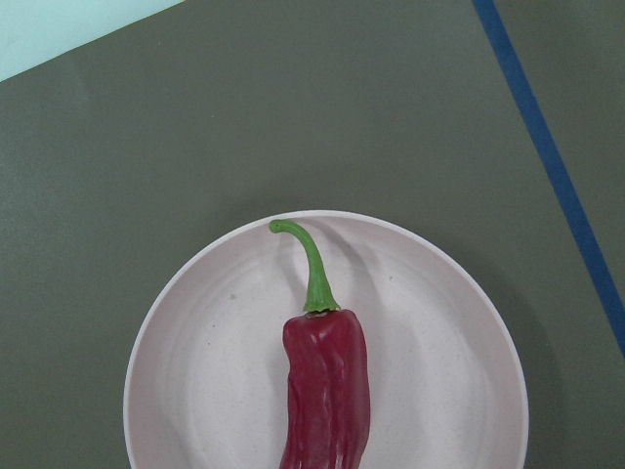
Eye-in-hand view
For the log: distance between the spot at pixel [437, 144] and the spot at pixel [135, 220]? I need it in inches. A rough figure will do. 7 inches
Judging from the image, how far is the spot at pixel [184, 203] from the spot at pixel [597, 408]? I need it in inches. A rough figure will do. 10 inches
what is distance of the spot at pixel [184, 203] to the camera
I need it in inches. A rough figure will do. 10 inches
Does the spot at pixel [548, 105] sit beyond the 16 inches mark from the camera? no
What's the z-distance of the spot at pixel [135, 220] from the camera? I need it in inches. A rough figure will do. 10 inches
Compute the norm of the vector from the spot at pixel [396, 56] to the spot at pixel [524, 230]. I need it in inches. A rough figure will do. 5 inches
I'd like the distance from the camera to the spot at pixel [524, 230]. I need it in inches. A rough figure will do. 10 inches
